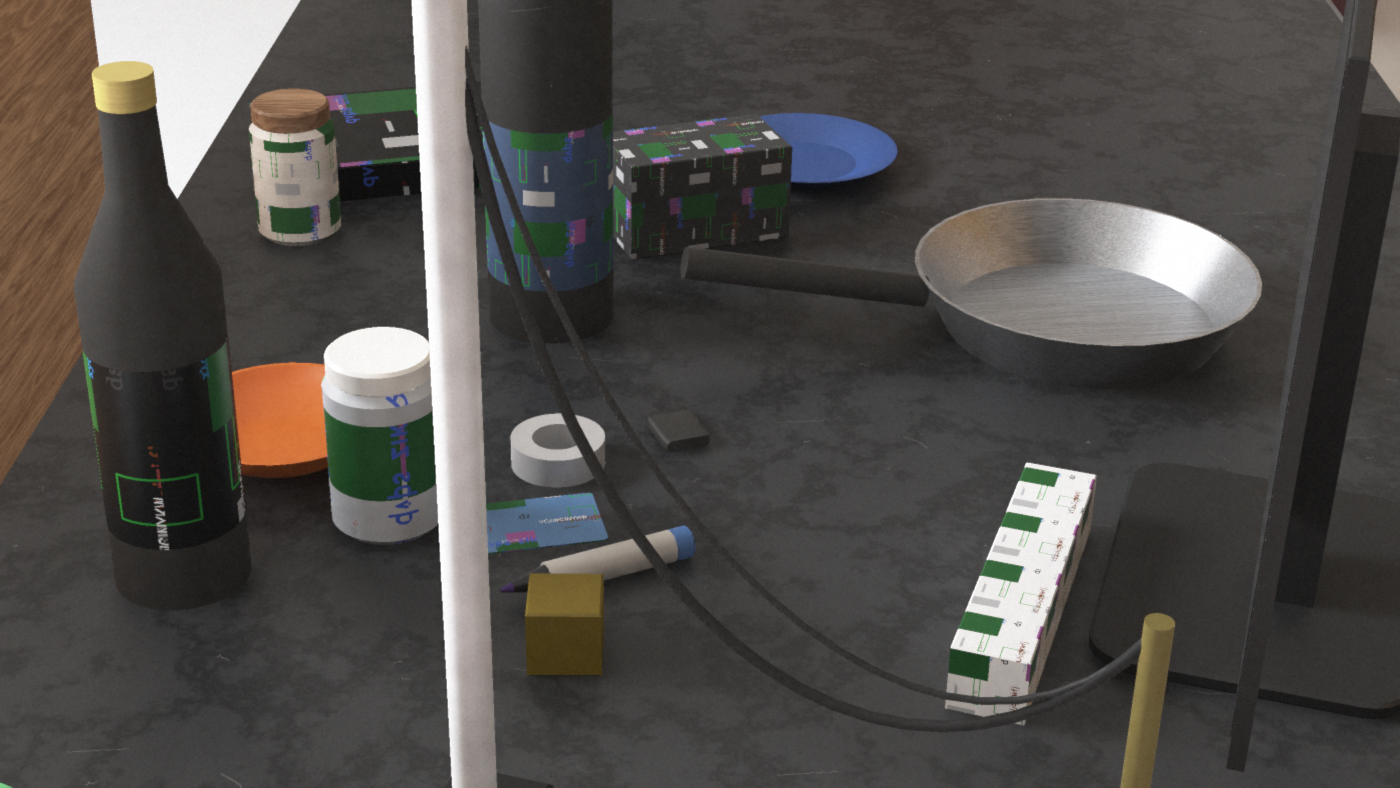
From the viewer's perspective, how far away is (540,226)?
55.73 inches

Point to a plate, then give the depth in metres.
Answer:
(831, 148), 1.768 metres

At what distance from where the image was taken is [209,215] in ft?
5.373

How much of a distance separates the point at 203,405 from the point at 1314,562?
0.609 metres

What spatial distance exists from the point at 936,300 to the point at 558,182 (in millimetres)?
271

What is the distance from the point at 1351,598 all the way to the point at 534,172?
583 mm

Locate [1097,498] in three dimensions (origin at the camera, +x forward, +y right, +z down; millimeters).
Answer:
(1290, 243, 64)

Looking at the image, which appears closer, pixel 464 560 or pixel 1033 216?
pixel 464 560

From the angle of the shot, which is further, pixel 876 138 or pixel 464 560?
pixel 876 138

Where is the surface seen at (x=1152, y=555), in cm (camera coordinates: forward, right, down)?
(121.7, 26.1, 9.3)

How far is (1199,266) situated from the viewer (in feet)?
5.019

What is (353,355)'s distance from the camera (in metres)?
1.194

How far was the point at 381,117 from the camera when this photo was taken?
5.730 ft

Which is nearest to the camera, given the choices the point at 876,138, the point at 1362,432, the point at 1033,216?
the point at 1362,432

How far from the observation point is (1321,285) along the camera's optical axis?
2.719 feet

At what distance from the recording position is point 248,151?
5.749 feet

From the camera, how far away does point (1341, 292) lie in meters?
1.083

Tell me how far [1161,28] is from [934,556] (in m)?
1.000

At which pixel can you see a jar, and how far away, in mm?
(380, 435), 1189 mm
